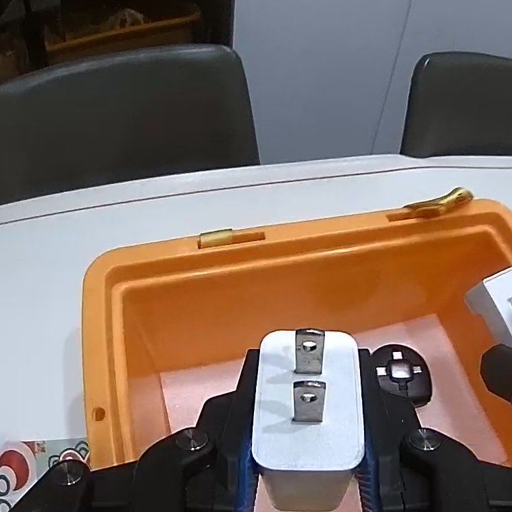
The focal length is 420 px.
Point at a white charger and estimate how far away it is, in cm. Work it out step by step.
Location: (306, 412)
Edges: (252, 420), (363, 420)
Size in pixels = 363 − 252 = 111 px
Actual size ≈ 2.4 cm
Distance = focal length × actual size ÷ size in pixels = 420 × 2.4 ÷ 111 = 9.1 cm
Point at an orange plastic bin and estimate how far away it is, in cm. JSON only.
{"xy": [175, 315], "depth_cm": 25.5}
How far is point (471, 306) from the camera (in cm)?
14.6
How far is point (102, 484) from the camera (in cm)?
6.5
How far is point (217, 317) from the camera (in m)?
0.271
